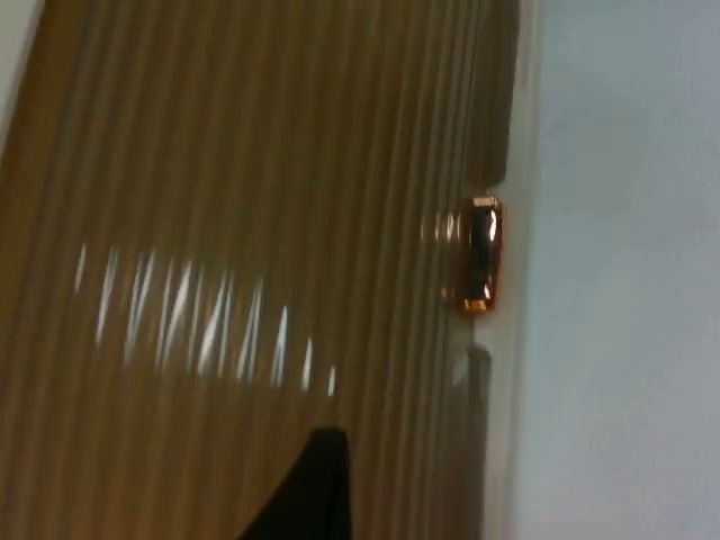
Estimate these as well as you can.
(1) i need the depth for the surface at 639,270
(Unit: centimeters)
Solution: I'd estimate 36.6 centimeters.
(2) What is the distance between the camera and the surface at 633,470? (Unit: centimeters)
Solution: I'd estimate 34.4 centimeters.
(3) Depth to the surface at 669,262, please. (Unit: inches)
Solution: The camera is 14.2 inches from the surface at 669,262.
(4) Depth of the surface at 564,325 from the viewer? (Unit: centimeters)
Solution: About 37.5 centimeters.
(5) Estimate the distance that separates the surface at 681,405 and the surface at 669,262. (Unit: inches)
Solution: roughly 2.9 inches
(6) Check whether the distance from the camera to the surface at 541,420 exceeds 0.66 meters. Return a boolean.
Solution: False
